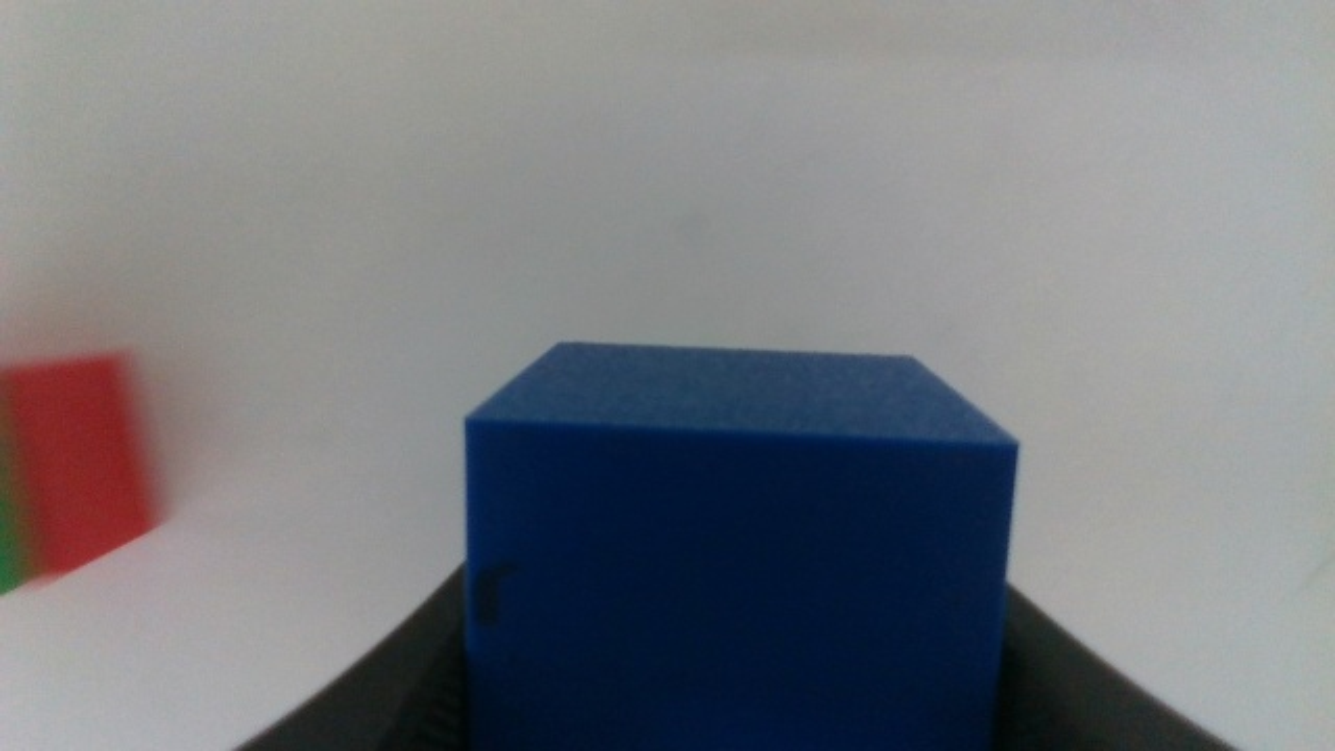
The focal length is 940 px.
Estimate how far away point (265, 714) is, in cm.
25.8
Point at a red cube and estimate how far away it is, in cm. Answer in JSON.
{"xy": [78, 459], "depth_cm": 23.3}
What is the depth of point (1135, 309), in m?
0.26
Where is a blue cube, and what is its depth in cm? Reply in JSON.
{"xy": [729, 564], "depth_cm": 9.4}
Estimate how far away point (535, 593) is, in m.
0.10
